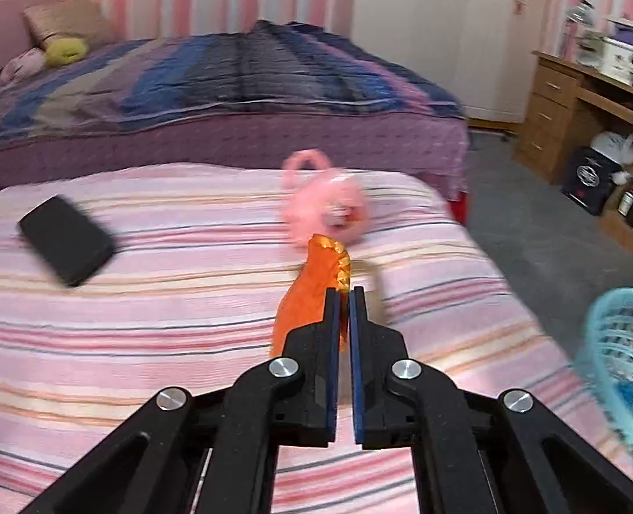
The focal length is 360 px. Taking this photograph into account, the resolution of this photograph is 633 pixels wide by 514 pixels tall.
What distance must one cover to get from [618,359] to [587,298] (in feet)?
2.80

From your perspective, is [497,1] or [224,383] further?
[497,1]

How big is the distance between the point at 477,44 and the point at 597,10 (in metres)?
1.00

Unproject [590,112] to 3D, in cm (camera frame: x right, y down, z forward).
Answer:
(155.1, -77.2, 147.4)

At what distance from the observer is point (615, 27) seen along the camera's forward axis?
1.23 metres

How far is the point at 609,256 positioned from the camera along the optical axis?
3.980 ft

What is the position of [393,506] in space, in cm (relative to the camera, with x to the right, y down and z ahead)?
(4.3, 15.9, 18.2)

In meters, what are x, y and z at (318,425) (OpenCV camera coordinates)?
(0.000, 0.036, 0.070)

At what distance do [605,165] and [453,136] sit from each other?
1.23 m

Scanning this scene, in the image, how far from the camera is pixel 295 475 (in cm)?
19.8

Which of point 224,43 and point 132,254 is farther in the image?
point 224,43

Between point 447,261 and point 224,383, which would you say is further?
point 447,261

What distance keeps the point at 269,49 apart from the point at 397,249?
1.34 metres

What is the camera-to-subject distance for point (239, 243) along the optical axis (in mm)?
369

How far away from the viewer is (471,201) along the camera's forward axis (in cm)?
152.2

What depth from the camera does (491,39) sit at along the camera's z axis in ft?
6.51

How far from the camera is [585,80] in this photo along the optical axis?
134.6 cm

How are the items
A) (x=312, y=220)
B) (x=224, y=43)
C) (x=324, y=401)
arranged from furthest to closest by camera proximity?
(x=224, y=43) > (x=312, y=220) > (x=324, y=401)

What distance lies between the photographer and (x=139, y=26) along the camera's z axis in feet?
6.76

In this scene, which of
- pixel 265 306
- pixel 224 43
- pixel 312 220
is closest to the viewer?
pixel 265 306

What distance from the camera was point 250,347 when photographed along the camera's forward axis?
0.903 feet

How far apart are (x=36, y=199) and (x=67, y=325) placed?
245mm

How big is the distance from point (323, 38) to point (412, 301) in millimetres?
2051
